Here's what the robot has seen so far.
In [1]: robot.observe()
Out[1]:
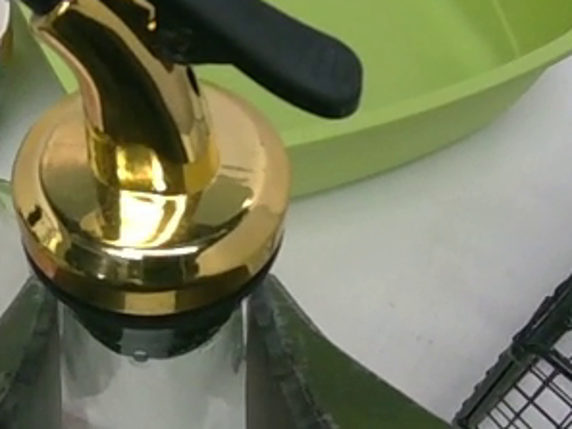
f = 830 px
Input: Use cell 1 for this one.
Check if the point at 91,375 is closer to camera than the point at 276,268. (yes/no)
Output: Yes
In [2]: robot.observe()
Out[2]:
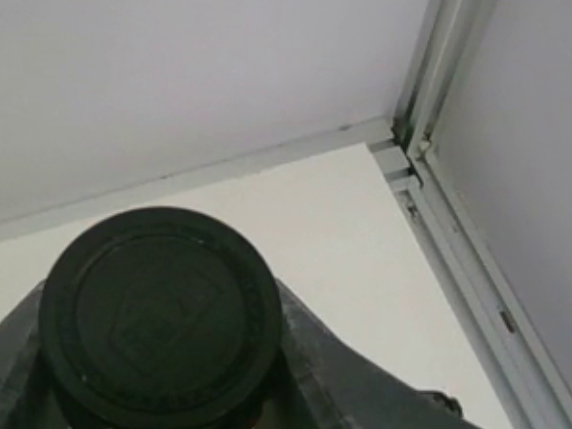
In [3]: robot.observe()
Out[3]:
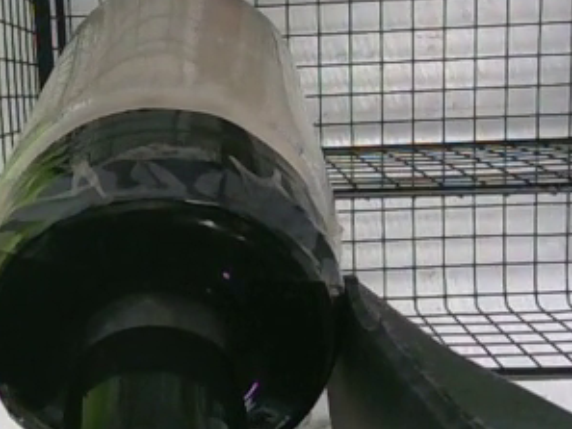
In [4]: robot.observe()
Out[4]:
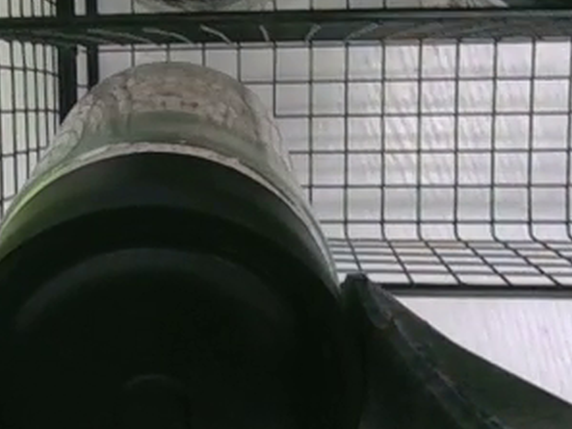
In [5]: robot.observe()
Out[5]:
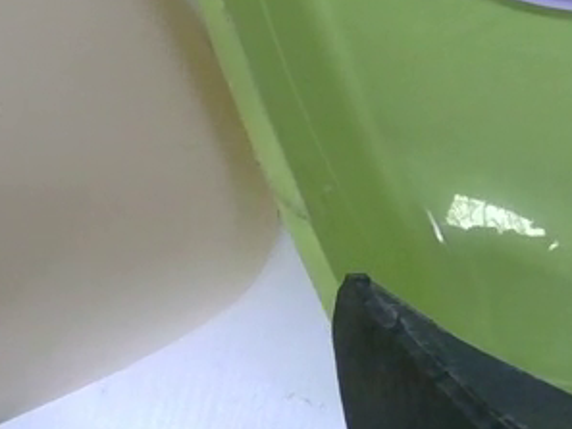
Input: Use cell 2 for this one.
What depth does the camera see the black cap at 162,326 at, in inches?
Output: 3.9 inches
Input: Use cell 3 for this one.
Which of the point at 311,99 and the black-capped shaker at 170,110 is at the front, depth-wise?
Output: The black-capped shaker at 170,110
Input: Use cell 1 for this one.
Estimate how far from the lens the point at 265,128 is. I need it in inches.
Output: 4.4 inches
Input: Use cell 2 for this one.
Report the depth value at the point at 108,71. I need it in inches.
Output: 20.8 inches
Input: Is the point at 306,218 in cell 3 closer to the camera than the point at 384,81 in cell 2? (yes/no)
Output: Yes
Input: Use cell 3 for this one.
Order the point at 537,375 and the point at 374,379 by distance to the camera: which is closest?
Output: The point at 374,379
